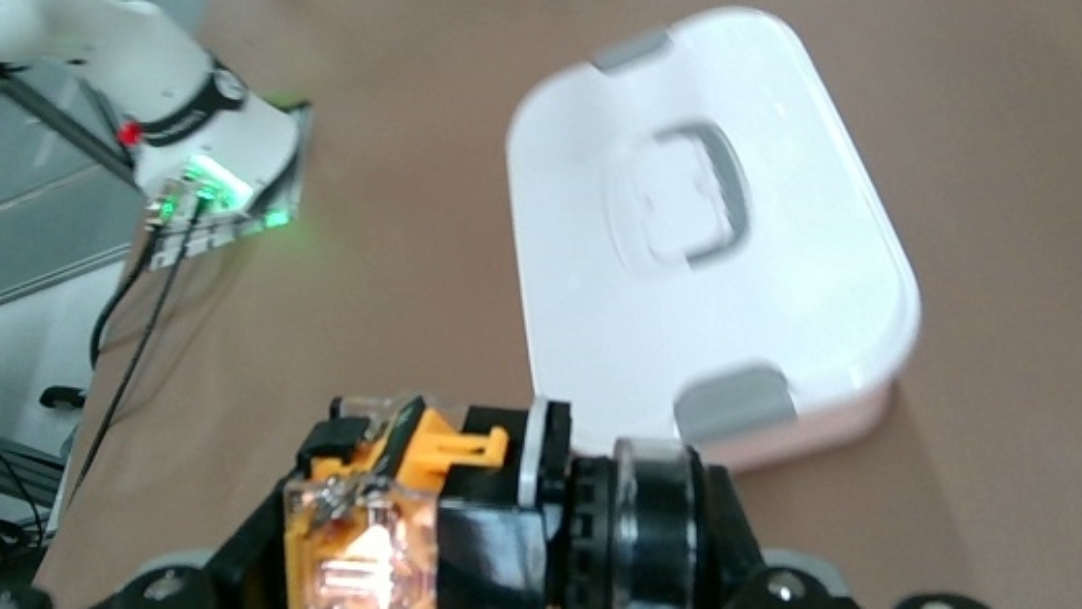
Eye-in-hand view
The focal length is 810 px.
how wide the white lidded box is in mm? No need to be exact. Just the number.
237
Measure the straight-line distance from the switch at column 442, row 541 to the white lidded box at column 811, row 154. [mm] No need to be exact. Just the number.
453
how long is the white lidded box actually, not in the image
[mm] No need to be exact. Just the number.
334
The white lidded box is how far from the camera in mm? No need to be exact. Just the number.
529
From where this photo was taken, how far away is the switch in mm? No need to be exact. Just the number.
122
